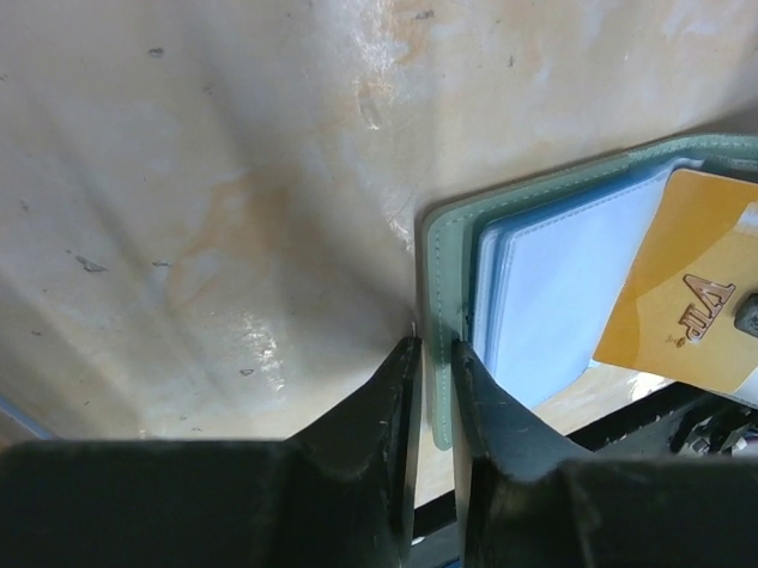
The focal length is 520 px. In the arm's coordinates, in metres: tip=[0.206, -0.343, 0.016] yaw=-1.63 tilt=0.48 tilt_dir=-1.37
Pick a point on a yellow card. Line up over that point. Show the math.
Yellow card: pixel (745, 238)
Spot straight below the gripper: (430, 352)
Error right in the image: about 0.091 m
Error up in the image: about 0.025 m
Image right, in the arm's axes = (cos(yaw), sin(yaw)) = (cos(-1.63), sin(-1.63)) = (-0.059, -0.998)
Image up, in the arm's axes = (-sin(yaw), cos(yaw)) = (0.998, -0.059)
Move = error right * image right + error up * image up = 0.091 * (-0.059, -0.998) + 0.025 * (0.998, -0.059) = (0.020, -0.092) m
Goal = tip + move = (0.206, -0.343) + (0.020, -0.092) = (0.226, -0.435) m
Distance to move = sqrt(0.020^2 + (-0.092)^2) = 0.094 m
Lined up to begin with (within 0.02 m)? 0.094 >= 0.02, so no
